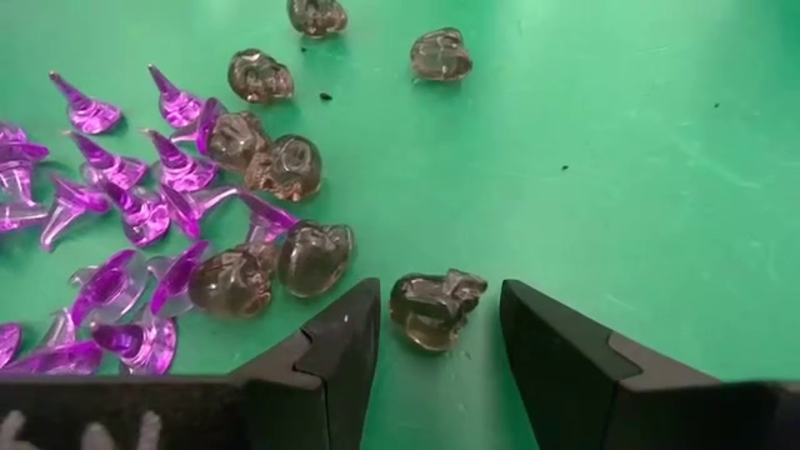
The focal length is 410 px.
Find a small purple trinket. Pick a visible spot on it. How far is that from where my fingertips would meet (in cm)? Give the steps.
Where the fingertips would meet: pixel (443, 296), depth ≈ 10.9 cm
Small purple trinket: pixel (95, 116), depth ≈ 15.3 cm
Forward = object depth - fingertip depth = 15.3 - 10.9 = 4.4 cm
Right of the fingertips ≈ -12.7 cm
Down from the fingertips ≈ -6.0 cm
Straight-line distance = √(forward² + right² + down²) = √(4.4² + (-12.7)² + (-6.0)²) = 14.7 cm
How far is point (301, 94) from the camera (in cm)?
15.8
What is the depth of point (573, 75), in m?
0.157
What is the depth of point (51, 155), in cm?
14.6
